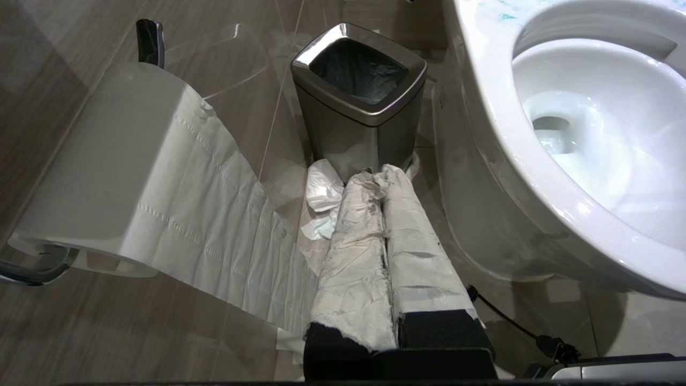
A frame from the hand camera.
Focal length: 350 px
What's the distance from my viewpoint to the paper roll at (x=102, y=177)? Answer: It's about 0.169 m away.
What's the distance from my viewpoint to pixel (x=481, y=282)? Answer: It's about 0.788 m away.
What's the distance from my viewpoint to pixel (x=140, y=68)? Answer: It's about 0.197 m away.
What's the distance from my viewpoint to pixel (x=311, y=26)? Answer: It's about 0.877 m away.
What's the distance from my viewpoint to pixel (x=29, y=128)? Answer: It's about 0.210 m away.
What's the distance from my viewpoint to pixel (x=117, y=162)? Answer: It's about 0.174 m away.
